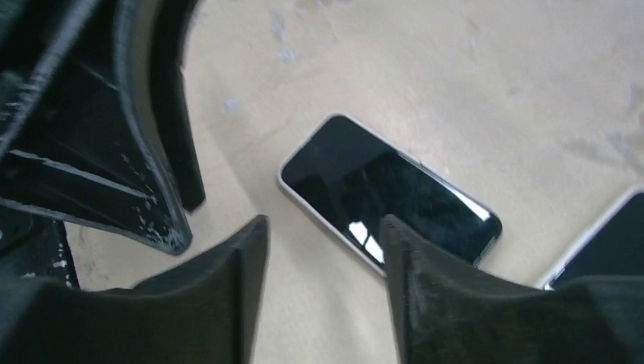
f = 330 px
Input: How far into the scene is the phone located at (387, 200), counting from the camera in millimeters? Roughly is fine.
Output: 224
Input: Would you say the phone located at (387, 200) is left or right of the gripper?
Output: right
